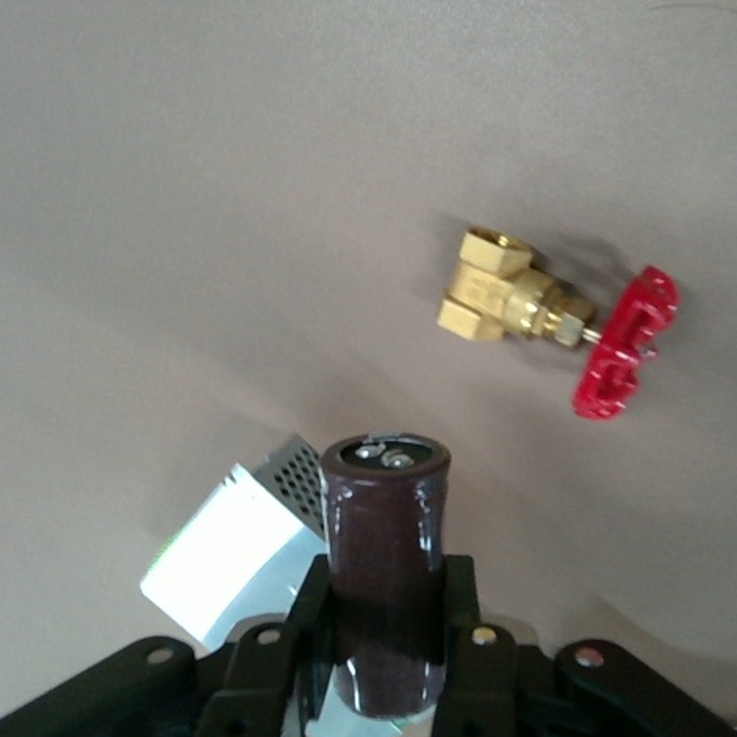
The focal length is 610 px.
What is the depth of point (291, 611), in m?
0.13
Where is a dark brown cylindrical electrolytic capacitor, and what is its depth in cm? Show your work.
Position in the image: (384, 481)
Edges: (385, 435), (385, 715)
Size in pixels = 715 - 435 = 280 px
True size ≈ 6.4 cm
Distance = focal length · true size / size in pixels = 610 · 6.4 / 280 = 13.9 cm
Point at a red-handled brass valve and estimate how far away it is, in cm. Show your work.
Position in the image: (495, 296)
Edges: (449, 285), (654, 354)
Size in pixels = √((654 - 449)² + (354 - 285)²) = 216 px
True size ≈ 7.4 cm
Distance = focal length · true size / size in pixels = 610 · 7.4 / 216 = 20.9 cm
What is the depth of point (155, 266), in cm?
25.8
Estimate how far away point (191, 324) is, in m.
0.26
